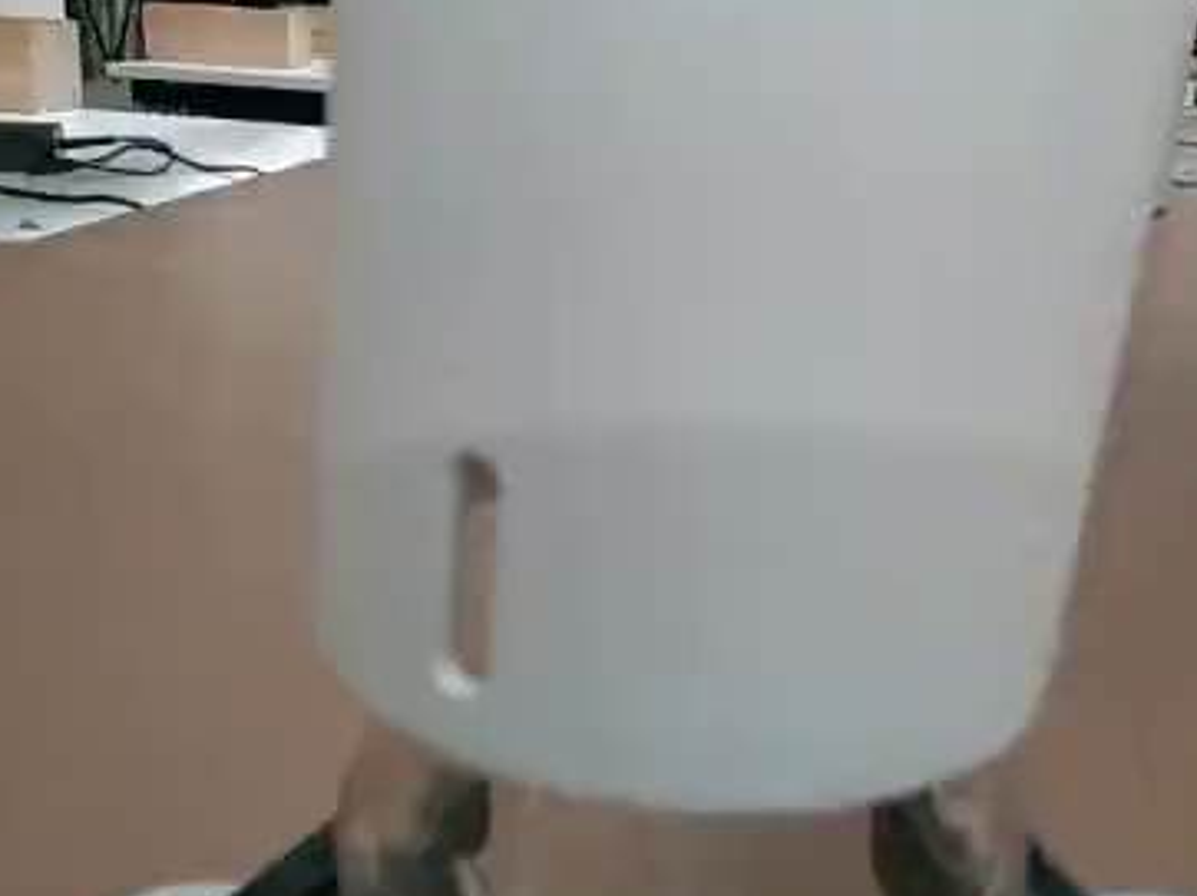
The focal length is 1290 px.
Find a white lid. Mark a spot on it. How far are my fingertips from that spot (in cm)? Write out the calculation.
Where the fingertips would meet: pixel (698, 791), depth ≈ 15.6 cm
White lid: pixel (748, 163), depth ≈ 8.2 cm
Forward = object depth - fingertip depth = 8.2 - 15.6 = -7.4 cm
Right of the fingertips ≈ 0.7 cm
Down from the fingertips ≈ -6.4 cm
Straight-line distance = √(forward² + right² + down²) = √((-7.4)² + 0.7² + (-6.4)²) = 9.8 cm
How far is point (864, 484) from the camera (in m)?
0.090
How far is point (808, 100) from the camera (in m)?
0.081
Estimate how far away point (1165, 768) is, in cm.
25.1
